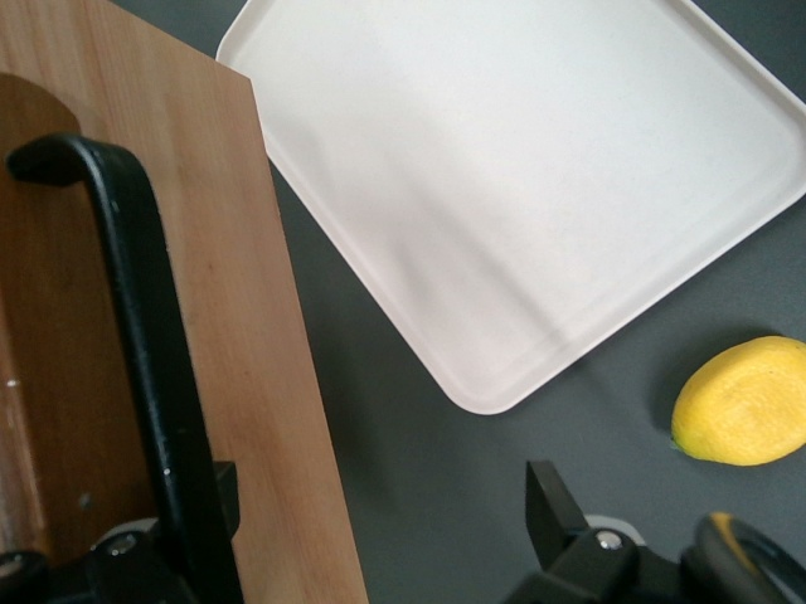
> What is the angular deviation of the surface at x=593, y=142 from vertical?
90 degrees
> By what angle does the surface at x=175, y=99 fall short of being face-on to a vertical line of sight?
89 degrees
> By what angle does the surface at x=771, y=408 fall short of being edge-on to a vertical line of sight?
84 degrees
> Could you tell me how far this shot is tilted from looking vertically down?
24 degrees
